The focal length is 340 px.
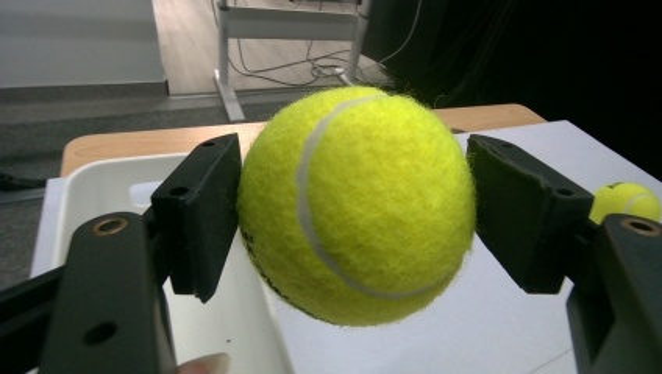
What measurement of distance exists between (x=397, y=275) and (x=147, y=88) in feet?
6.26

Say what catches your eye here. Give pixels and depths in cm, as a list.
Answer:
- tennis ball (356, 204): 7.8 cm

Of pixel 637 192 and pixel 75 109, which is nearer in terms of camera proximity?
pixel 637 192

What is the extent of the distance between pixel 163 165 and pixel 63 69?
1.72 metres

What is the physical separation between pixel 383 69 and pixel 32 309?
263.7cm

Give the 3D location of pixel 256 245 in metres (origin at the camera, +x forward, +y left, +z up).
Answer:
(0.093, 0.020, -0.016)

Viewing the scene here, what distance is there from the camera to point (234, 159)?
0.341ft

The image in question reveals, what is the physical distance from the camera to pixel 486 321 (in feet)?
0.95

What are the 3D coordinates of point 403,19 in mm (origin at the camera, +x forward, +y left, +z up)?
(1950, -420, 971)

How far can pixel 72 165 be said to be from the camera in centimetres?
36.7

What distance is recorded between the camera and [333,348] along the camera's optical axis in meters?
0.25

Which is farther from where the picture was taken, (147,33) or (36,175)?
(147,33)

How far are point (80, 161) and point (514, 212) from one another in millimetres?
436

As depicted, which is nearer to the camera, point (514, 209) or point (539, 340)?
point (514, 209)

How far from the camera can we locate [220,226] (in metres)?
0.09

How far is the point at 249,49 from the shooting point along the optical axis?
2374mm

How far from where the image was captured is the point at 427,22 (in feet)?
6.03

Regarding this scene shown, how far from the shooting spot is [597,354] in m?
0.07
